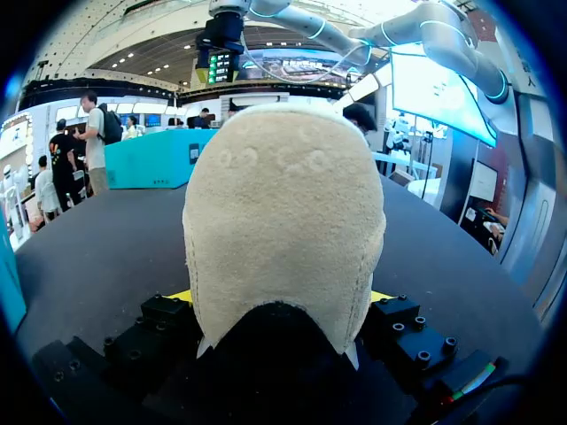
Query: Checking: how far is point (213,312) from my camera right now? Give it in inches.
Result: Somewhere near 2 inches.
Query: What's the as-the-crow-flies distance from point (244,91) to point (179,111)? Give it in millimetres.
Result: I'd say 2863 millimetres.
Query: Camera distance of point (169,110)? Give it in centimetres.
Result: Roughly 583 centimetres from the viewpoint.
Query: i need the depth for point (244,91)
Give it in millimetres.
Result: Maybe 5856 millimetres.
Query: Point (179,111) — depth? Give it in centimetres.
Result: About 600 centimetres from the camera.
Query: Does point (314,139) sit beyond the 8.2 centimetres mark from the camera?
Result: No.
